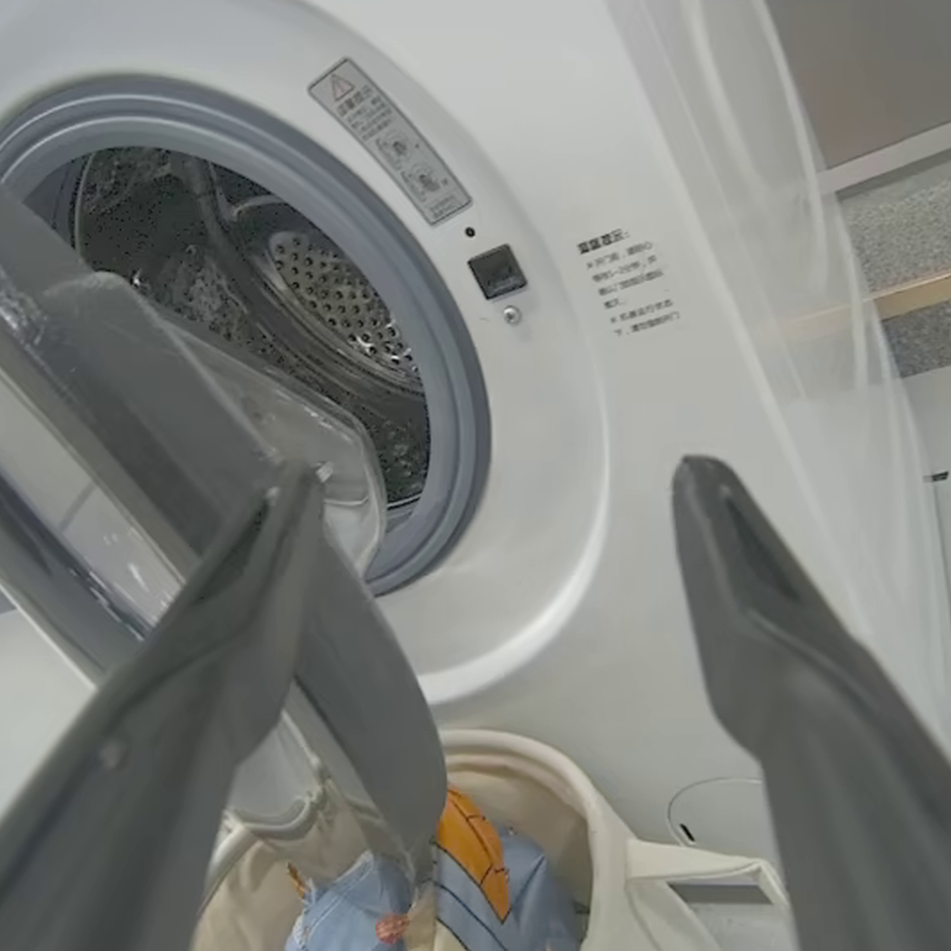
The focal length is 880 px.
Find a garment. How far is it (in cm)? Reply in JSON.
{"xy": [460, 944], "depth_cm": 44.6}
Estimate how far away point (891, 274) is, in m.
1.03
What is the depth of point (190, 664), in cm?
7.7
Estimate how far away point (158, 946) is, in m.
0.06
